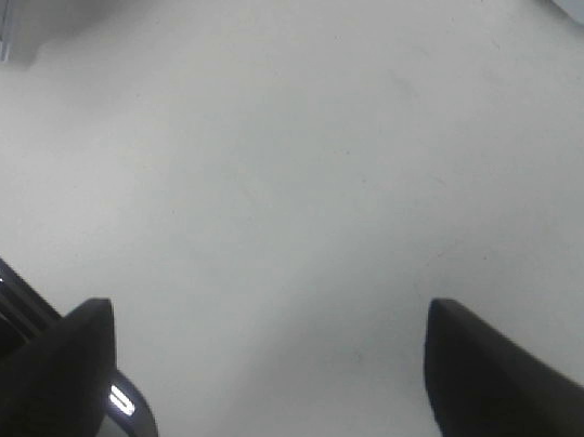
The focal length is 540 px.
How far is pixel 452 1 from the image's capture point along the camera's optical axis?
0.32m

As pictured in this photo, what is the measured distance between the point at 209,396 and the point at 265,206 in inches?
4.03

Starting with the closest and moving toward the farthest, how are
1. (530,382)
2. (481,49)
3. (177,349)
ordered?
(530,382), (177,349), (481,49)

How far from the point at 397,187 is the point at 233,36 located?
0.413ft

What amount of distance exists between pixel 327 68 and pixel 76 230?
16.4 cm

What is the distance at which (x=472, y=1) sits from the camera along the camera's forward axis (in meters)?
0.32

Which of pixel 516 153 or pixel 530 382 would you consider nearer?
pixel 530 382

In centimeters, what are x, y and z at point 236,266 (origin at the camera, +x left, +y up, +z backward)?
(2.9, -2.6, -28.8)

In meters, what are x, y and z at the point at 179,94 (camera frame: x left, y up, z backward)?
(0.063, 0.069, -0.296)

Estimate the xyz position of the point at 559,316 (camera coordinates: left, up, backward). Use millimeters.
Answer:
(-144, -53, -303)

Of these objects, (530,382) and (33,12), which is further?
(33,12)

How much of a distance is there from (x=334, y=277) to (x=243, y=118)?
0.10 m

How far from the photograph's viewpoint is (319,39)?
1.013 ft

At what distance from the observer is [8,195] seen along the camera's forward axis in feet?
0.92

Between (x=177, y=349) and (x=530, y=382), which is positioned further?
(x=177, y=349)

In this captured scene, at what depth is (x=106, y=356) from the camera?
113 millimetres

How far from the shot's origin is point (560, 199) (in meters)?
0.31

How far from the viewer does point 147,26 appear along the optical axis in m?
0.30

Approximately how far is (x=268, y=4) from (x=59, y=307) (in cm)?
20.2

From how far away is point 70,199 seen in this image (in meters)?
0.28

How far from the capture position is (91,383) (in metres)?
0.10

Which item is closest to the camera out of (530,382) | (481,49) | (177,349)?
(530,382)

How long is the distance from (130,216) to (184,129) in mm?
56
